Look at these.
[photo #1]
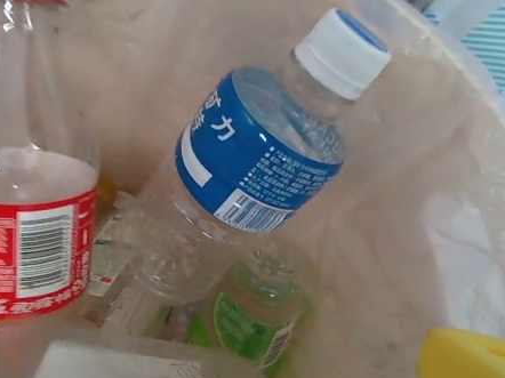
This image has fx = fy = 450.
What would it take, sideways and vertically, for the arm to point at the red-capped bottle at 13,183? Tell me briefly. Approximately 5.8 cm left and 0.8 cm up.
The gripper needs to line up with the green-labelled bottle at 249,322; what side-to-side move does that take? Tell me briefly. 3.3 cm right.
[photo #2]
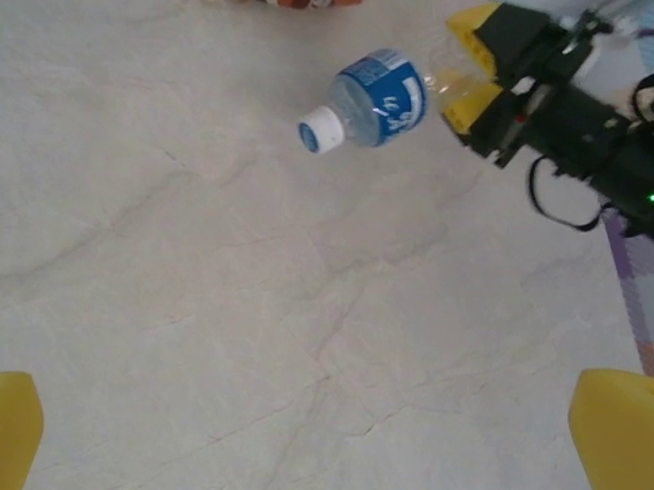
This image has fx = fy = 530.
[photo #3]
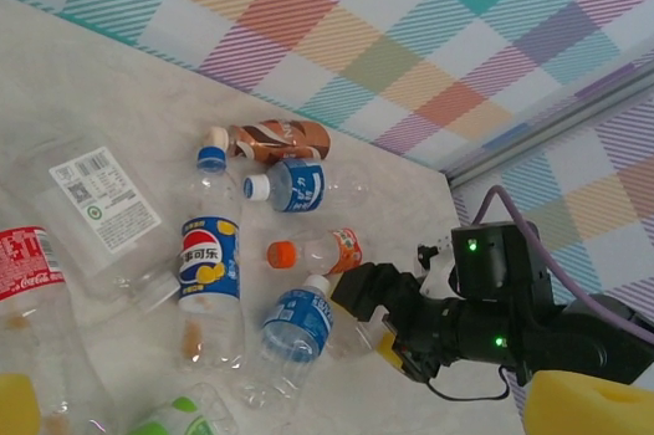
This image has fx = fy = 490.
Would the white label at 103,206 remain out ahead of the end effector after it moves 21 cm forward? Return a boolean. true
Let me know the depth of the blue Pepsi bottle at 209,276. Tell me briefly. Approximately 43.5 cm.
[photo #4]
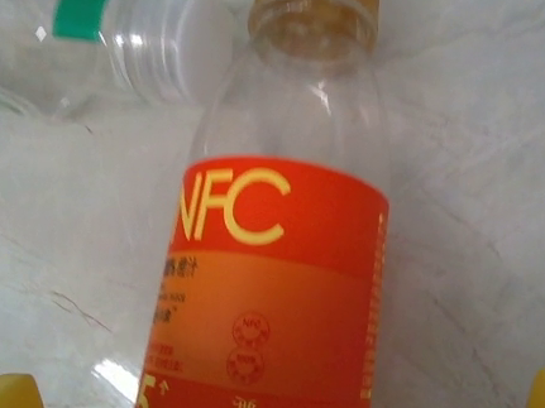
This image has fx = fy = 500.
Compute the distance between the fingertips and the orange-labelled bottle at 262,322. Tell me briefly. My estimate: 1.7 cm.
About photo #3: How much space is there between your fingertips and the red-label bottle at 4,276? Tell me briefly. About 29.6 cm from the red-label bottle at 4,276.
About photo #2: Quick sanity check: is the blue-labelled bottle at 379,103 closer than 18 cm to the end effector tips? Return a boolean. false
